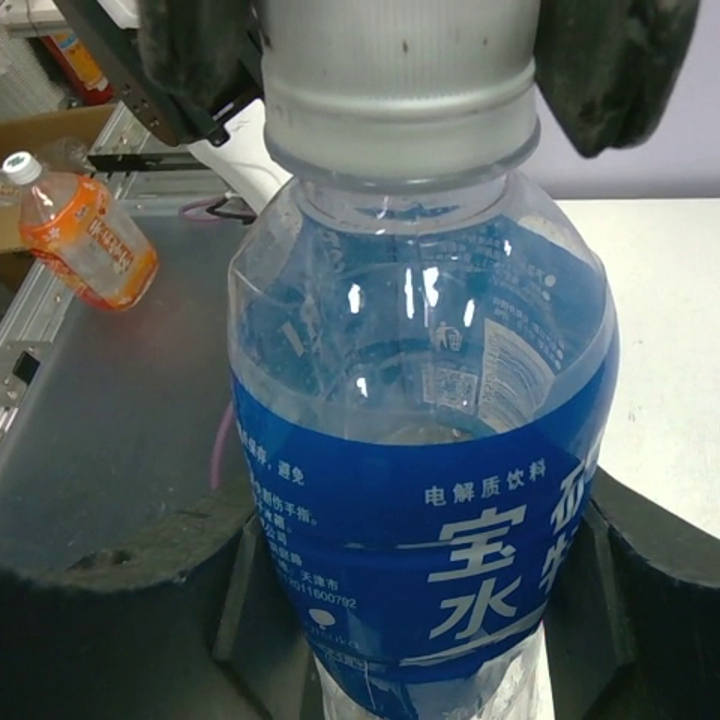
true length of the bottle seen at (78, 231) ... 19.8 centimeters.
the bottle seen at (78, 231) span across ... 10.1 centimeters.
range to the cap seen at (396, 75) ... 6.6 centimeters.
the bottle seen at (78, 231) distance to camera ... 69.0 centimeters.
